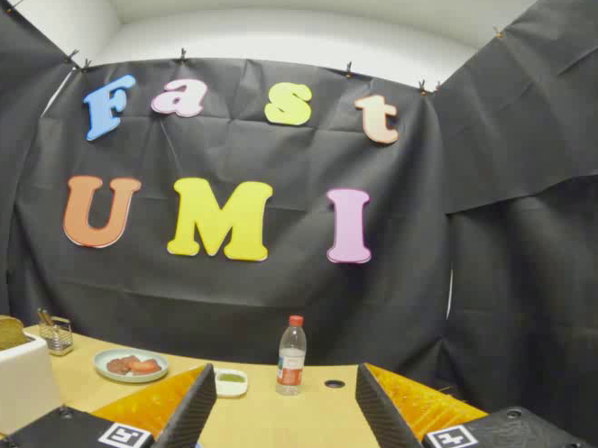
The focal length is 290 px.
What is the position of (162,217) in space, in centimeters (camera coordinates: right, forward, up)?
(-47.9, 94.7, 3.0)

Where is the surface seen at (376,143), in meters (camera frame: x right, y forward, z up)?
(0.316, 1.122, 0.380)

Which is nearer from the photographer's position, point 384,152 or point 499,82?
point 499,82

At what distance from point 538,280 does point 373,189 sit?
69.7 centimetres

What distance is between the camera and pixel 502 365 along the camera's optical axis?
61.7 cm

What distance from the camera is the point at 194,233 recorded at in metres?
0.96

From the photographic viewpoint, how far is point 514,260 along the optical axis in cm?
70.1

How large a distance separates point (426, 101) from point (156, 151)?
1230mm

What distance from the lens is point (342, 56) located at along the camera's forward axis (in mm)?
1244

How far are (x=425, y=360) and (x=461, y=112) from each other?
1.17 m

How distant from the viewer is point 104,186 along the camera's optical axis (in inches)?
36.29

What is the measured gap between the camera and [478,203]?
89.4 centimetres

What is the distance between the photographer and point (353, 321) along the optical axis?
38.58 inches

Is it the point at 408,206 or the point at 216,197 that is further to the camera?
the point at 408,206

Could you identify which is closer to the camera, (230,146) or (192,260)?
(192,260)

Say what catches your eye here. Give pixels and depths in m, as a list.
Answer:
- bottle (290, 355): 0.587 m
- wooden table (246, 442): 0.348 m
- small white dish (231, 381): 0.593 m

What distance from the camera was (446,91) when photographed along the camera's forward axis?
108.3 centimetres

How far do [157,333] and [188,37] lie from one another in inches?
66.33
